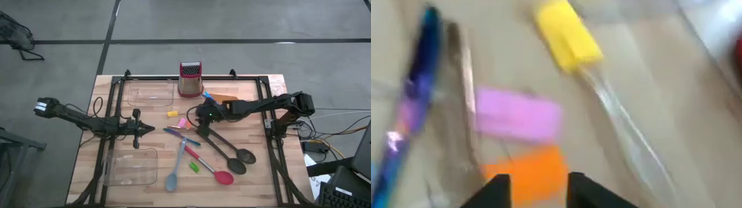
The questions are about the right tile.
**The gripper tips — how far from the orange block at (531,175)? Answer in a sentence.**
Right now, the orange block at (531,175) is 5 inches from the gripper tips.

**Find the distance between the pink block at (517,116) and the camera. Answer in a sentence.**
The pink block at (517,116) sits 10 inches from the camera.

